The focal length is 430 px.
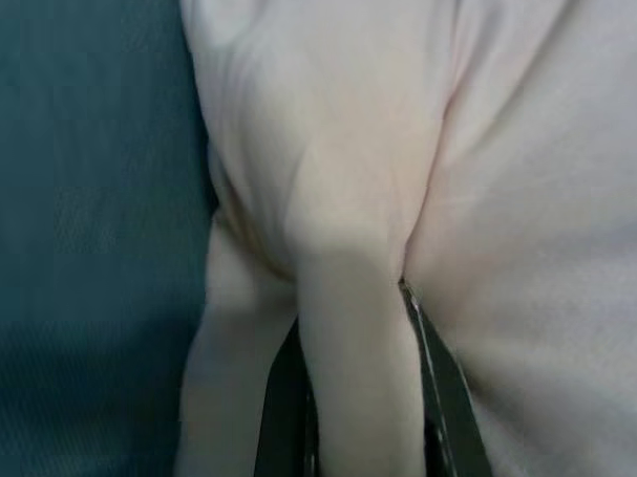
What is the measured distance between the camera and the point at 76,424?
108 millimetres

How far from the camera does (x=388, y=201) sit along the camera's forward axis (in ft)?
0.25

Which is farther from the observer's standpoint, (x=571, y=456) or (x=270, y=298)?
(x=270, y=298)

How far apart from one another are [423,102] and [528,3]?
0.04 m

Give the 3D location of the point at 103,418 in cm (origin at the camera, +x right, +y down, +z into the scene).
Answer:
(-4.8, 4.0, 9.6)

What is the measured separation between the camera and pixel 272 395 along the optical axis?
0.215ft

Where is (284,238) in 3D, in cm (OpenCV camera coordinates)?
(-0.5, 0.0, 6.8)

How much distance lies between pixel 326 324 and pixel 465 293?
0.126ft

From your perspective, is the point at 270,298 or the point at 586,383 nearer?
the point at 586,383

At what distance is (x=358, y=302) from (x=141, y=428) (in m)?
0.06

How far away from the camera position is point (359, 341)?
2.41 inches

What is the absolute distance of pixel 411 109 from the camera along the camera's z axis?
0.09 meters

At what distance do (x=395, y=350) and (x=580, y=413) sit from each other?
0.04 metres

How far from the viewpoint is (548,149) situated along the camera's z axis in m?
0.10

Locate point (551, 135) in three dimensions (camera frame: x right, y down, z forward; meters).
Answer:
(0.054, -0.024, 0.097)

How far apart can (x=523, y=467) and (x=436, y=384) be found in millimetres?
24

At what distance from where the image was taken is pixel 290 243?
2.64 inches

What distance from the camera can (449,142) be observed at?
10.0 centimetres

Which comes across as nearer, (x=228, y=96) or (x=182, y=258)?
(x=228, y=96)

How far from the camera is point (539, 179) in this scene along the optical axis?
9.4 centimetres

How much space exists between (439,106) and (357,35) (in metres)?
0.02
